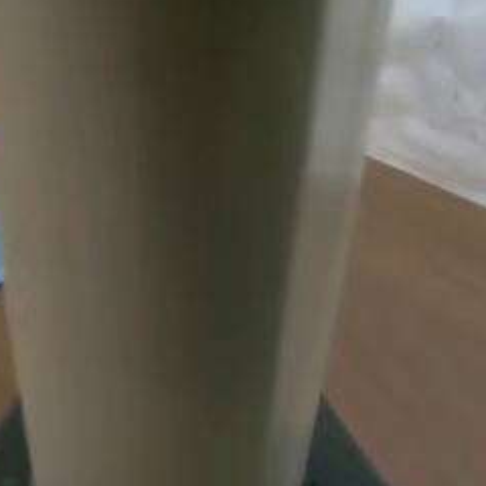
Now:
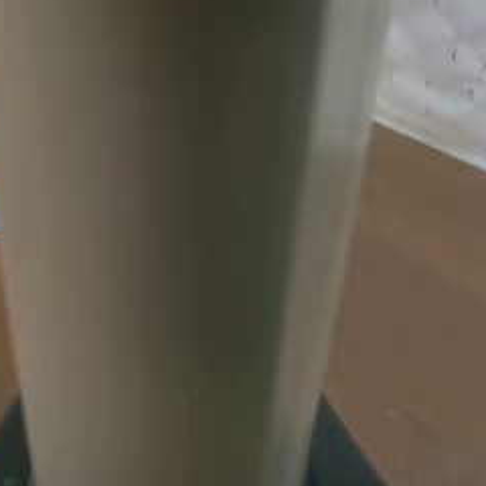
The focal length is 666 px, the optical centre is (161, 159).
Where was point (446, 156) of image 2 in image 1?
[452, 196]
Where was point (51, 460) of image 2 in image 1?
on the gripper
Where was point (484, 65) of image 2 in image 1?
out of view
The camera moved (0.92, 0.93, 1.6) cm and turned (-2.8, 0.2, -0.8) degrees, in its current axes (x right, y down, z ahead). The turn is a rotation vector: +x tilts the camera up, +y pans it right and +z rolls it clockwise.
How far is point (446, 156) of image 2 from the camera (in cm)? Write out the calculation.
In image 1: (452, 196)
Lens distortion: small
Without the rotation = (452, 196) rotated by (2.8, -0.2, 0.8) degrees = (448, 167)
Shift in y = 167 - 156 = 11 px
Pixels from centre = 167 - 159 = 8 px
Depth = (focal length * move down - pixels from centre * move ahead) / shift = (666 * 0.93 - 8 * 1.6) / 11 = (619.38 - 12.8) / 11 = 606.58 / 11 = 55.1 cm
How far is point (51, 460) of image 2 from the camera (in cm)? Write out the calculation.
In image 1: it moves with the camera, so can't triangulate
Estimated depth: about 6.8 cm
